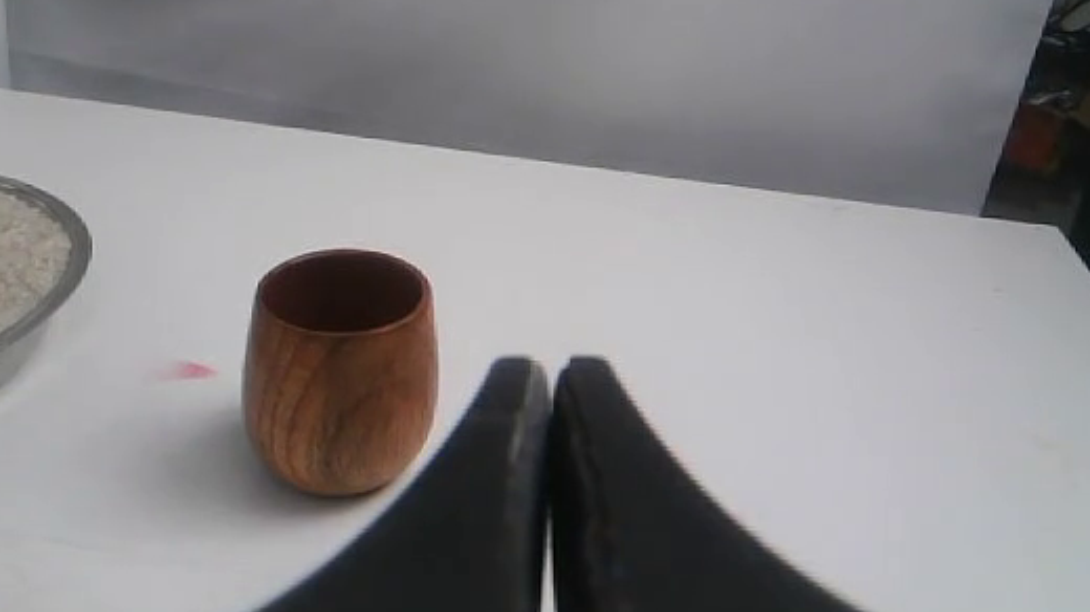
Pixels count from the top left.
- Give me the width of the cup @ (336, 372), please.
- 7.1 cm.
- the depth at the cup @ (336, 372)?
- 36.2 cm.
